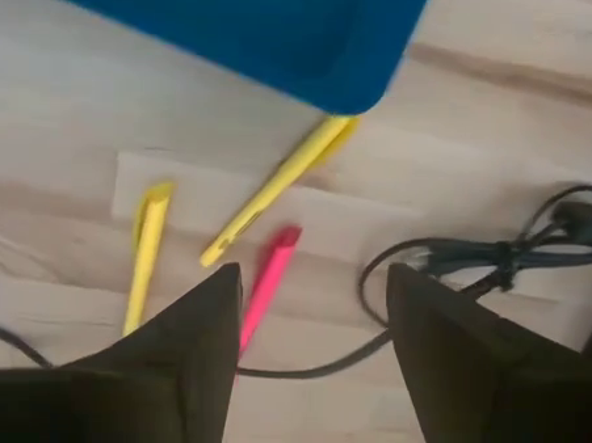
How far across, left or right, is the yellow marker located at (281, 186) from the jaws? [cm] Number only. Count right as positive. -0.8
Please estimate how far the pink-red marker located at (260, 283) lies ahead of the gripper tips along its pointing axis. [cm] Number only. 13.9
Would you say the end effector should go up or down, in its camera view, to point directly at the pink-red marker located at (260, 283)? down
